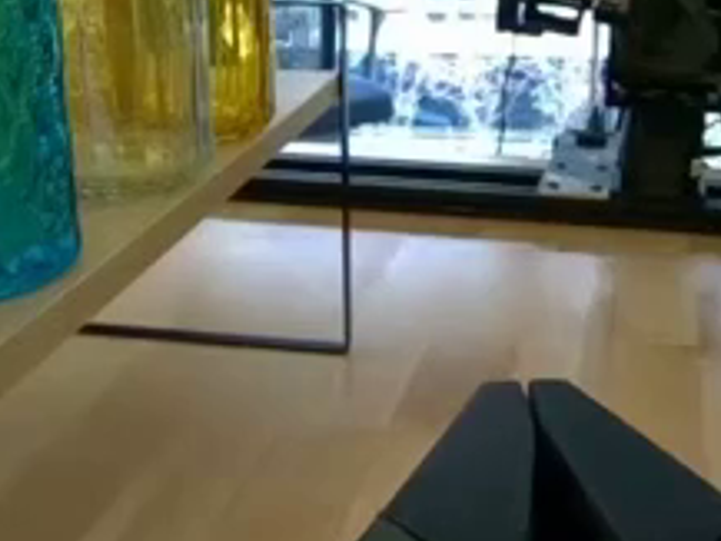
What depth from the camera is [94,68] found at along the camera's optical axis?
13.71 inches

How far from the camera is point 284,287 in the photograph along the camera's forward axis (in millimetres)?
643

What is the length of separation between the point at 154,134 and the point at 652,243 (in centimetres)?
43.4

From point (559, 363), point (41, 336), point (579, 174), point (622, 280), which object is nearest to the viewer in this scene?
point (41, 336)

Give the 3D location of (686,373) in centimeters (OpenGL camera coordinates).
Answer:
(16.2, -5.1, -52.7)

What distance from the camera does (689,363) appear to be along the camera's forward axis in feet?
1.767

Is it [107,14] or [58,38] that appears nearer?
[58,38]

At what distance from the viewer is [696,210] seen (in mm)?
722

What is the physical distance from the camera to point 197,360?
1.817ft

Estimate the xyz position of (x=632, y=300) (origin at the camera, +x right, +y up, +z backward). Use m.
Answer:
(0.157, -0.017, -0.614)

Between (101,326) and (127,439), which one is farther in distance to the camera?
(101,326)

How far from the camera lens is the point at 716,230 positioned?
72.3 cm

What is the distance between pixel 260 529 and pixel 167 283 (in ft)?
0.869

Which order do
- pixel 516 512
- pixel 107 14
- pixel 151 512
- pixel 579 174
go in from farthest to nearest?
1. pixel 579 174
2. pixel 151 512
3. pixel 107 14
4. pixel 516 512

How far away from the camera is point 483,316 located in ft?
1.959

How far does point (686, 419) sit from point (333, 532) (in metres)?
0.177

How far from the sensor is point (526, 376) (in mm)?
530

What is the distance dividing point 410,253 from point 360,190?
0.110 meters

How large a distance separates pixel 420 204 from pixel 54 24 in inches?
19.82

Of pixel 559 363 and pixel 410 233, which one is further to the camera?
pixel 410 233

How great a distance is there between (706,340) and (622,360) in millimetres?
54

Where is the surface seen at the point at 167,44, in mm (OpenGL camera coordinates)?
(-63, 74, -355)

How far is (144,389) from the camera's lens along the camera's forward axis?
1.717 feet
